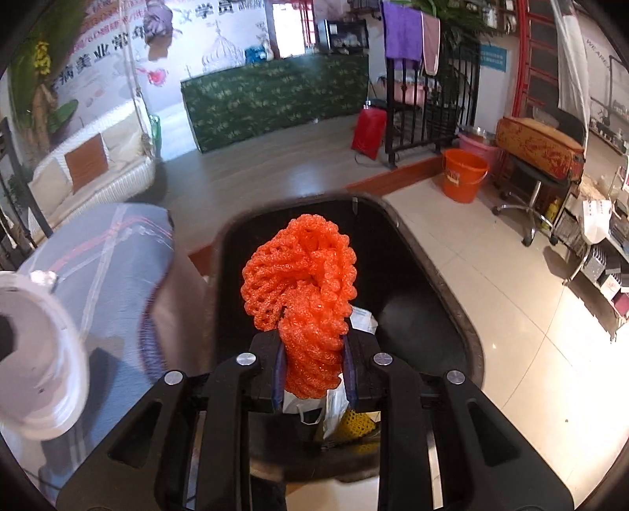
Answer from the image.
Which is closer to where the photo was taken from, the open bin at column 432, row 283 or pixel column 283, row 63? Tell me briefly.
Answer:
the open bin at column 432, row 283
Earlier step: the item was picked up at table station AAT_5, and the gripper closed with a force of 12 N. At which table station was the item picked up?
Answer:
The item was picked up at table station AAT_5.
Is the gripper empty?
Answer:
No, it is holding an orange mesh item.
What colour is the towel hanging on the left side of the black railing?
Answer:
Purple
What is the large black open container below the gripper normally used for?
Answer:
Holding rubbish
